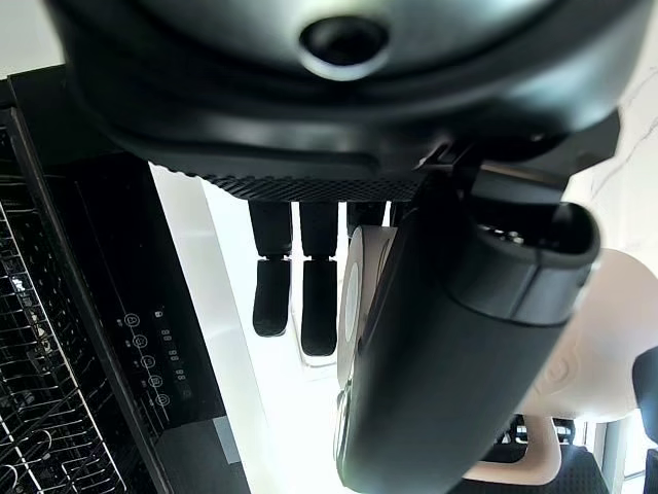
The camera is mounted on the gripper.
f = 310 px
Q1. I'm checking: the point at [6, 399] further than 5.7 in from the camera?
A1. Yes

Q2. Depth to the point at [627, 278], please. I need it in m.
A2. Around 0.12 m.

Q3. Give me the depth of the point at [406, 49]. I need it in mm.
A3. The camera is 43 mm from the point at [406, 49].

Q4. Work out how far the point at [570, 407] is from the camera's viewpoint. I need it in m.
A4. About 0.11 m.

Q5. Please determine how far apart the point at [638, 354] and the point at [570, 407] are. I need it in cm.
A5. Approximately 3 cm.

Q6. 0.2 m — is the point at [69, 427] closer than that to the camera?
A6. No

